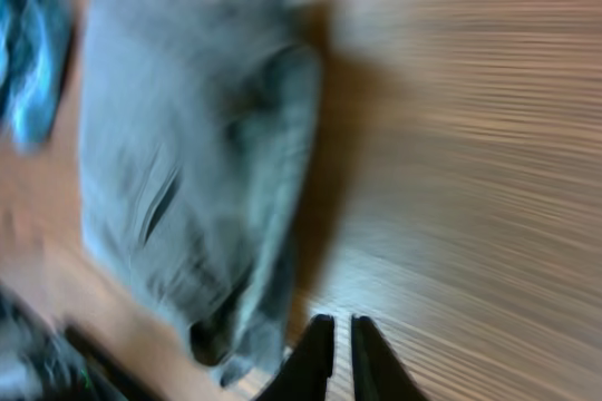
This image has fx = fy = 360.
Q: how far are the fingertips from the grey cloth located at <201, 67>? Tell me briefly. About 21.1 cm.
